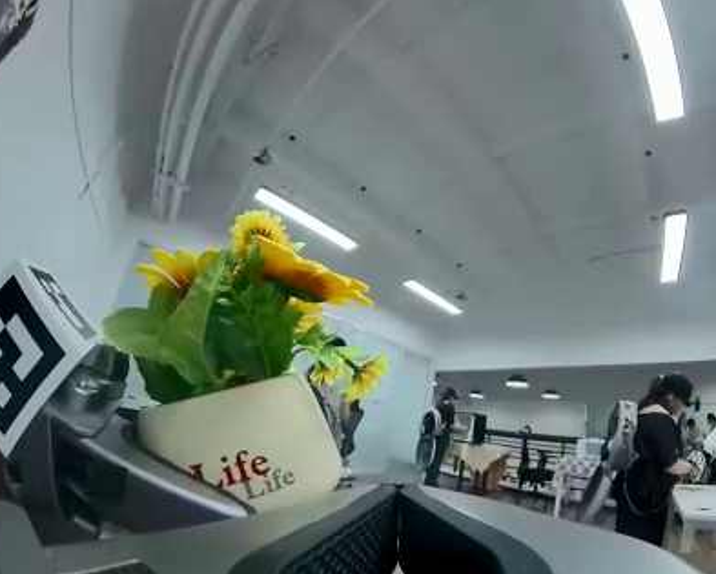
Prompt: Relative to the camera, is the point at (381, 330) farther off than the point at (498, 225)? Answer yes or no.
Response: yes

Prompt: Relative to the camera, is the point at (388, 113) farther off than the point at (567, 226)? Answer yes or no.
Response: no

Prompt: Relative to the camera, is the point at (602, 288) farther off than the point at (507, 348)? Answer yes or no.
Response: no

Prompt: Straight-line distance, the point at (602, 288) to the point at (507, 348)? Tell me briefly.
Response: Around 6.5 feet.

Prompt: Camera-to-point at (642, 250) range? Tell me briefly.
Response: Somewhere near 8.8 feet.

